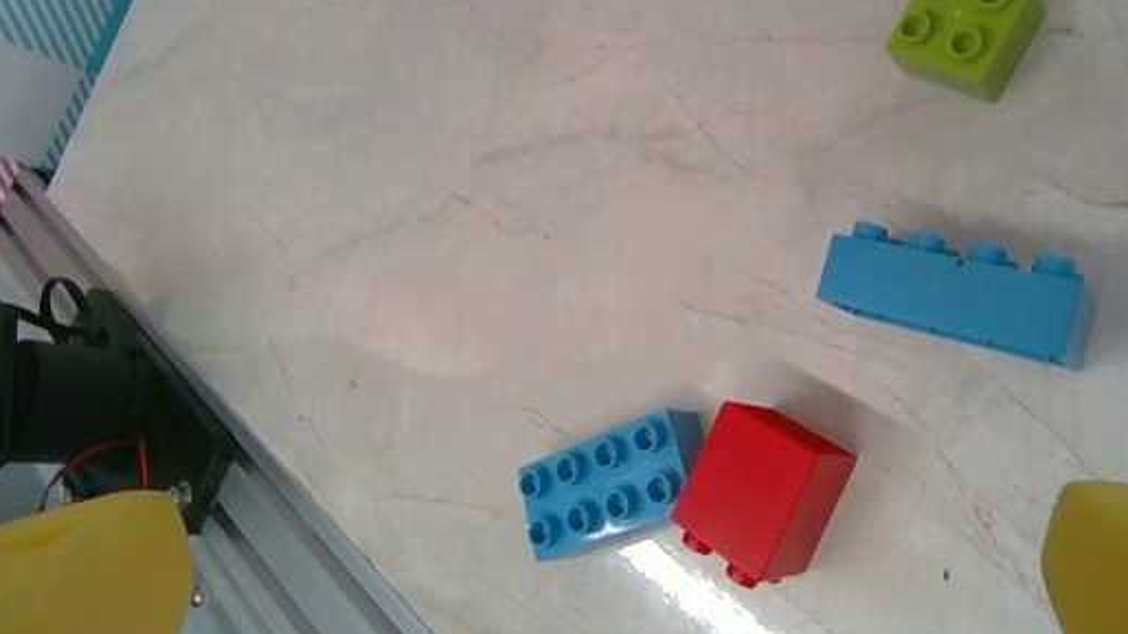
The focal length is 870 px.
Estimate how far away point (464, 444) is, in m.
0.34
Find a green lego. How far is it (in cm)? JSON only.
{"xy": [968, 25], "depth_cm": 24.6}
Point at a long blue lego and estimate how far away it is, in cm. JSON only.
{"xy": [957, 299], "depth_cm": 21.8}
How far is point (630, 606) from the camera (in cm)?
28.2
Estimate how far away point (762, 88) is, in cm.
30.4
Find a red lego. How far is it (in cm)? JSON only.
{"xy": [762, 490], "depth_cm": 23.4}
